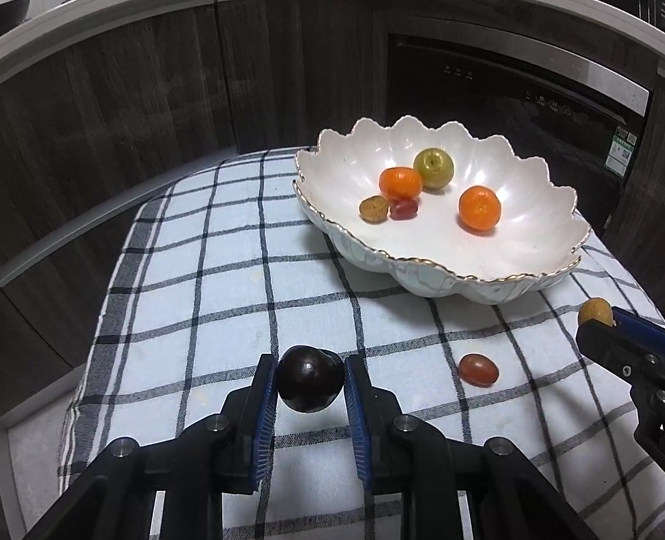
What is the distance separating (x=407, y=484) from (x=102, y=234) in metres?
0.649

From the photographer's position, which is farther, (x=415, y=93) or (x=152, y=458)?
(x=415, y=93)

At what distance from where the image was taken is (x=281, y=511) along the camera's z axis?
0.135 meters

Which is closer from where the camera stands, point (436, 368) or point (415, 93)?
point (436, 368)

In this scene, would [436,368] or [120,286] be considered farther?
[120,286]

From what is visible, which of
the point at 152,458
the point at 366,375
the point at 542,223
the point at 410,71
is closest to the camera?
the point at 152,458

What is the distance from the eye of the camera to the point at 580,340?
0.123m

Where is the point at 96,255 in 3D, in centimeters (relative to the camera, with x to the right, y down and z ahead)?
(-46.9, -3.5, 50.7)

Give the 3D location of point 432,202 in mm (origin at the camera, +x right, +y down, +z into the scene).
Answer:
(112, -76, 338)

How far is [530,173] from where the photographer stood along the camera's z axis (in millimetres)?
307

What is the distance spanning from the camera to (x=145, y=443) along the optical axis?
156 millimetres

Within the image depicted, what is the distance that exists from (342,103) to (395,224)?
1.800 ft

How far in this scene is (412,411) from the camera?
18.2 cm

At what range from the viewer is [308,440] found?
169 millimetres

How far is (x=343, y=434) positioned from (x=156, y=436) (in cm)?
12.1

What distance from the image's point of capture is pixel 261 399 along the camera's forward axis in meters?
0.088

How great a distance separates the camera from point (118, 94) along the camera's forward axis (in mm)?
386

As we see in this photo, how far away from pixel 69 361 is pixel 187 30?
0.777m

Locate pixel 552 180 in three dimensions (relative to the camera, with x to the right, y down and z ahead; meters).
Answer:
(0.441, -0.181, 0.505)

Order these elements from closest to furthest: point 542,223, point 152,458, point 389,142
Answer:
point 152,458, point 542,223, point 389,142

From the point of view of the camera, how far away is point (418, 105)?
0.674 metres

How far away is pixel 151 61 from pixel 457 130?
499mm

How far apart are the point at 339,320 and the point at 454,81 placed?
2.009 feet
